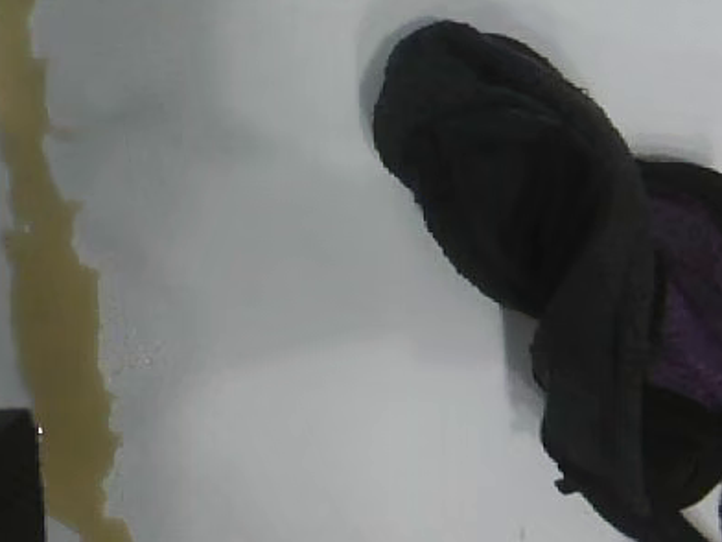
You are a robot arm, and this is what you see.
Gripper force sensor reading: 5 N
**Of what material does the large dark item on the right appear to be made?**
It appears to be made of fabric.

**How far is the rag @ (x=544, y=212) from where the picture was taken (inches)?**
8 inches

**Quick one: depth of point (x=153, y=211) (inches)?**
10 inches

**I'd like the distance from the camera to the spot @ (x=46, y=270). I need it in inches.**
10 inches

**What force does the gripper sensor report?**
5 N

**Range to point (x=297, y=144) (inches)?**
10 inches

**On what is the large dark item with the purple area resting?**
The dark item is resting on a whitish surface.

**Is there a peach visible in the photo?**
No, there is no peach visible in the photo.

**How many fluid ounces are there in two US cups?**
16 US fluid ounces

